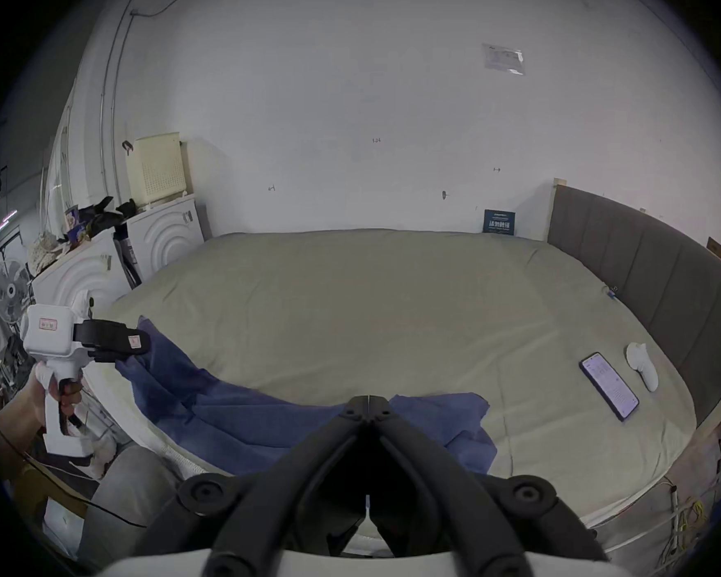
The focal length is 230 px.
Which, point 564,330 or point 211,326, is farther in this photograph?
point 211,326

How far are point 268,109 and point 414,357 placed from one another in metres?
1.455

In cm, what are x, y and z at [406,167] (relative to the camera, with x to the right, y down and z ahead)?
(22.6, -60.7, 105.7)

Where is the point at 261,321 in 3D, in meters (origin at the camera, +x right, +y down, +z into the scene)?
(-0.241, 0.077, 0.530)

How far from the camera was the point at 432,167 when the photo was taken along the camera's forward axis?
1.026 metres

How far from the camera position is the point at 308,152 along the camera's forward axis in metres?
1.119

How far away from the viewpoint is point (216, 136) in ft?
3.765

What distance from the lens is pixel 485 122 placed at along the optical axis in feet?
2.746

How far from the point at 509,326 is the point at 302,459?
513mm

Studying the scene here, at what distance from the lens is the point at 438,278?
66.0 centimetres

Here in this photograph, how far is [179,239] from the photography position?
1.188 metres

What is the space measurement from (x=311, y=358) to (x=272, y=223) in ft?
3.906

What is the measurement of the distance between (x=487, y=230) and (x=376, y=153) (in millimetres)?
702

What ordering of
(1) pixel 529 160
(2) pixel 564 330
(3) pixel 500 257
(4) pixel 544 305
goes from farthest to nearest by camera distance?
(1) pixel 529 160, (3) pixel 500 257, (4) pixel 544 305, (2) pixel 564 330

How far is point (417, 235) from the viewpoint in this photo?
3.455 feet

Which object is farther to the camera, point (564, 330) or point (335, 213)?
point (335, 213)

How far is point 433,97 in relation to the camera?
0.843 meters

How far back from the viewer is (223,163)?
1236 mm

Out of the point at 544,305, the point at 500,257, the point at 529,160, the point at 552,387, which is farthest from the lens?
the point at 529,160

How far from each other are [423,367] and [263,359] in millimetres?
304

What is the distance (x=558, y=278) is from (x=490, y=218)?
602 mm

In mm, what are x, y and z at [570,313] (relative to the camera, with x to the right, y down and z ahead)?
(535, 59, 432)
